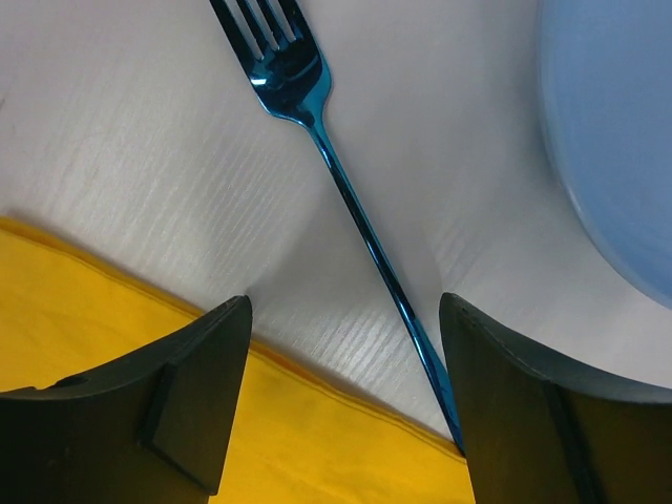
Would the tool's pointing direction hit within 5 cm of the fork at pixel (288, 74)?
No.
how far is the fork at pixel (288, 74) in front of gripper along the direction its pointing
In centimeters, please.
4.1 cm.
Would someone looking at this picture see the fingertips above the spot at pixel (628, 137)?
No.
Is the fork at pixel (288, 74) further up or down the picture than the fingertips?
Up.
